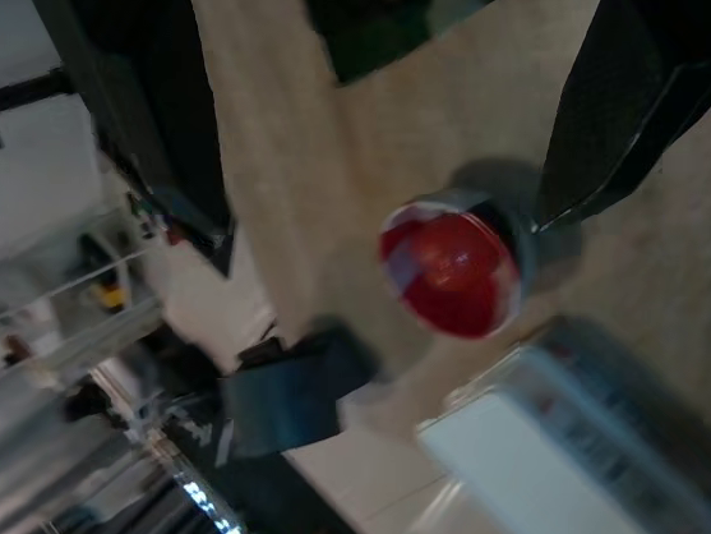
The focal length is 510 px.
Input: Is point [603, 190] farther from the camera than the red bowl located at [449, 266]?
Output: no
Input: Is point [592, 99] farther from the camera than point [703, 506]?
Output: no
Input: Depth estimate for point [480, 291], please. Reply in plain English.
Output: From the lens, point [480, 291] is about 42.3 centimetres away.
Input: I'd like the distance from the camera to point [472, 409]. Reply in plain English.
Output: Point [472, 409] appears at a camera distance of 41.9 centimetres.
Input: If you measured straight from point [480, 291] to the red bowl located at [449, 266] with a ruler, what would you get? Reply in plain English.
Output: Measured in 3D, the distance from point [480, 291] to the red bowl located at [449, 266] is 3.3 centimetres.
